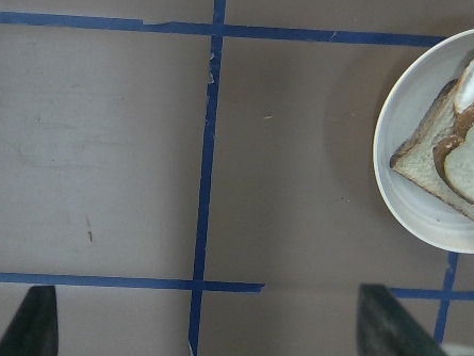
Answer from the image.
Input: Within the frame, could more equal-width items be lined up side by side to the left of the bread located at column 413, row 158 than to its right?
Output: Yes
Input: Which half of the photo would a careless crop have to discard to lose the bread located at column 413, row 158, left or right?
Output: Right
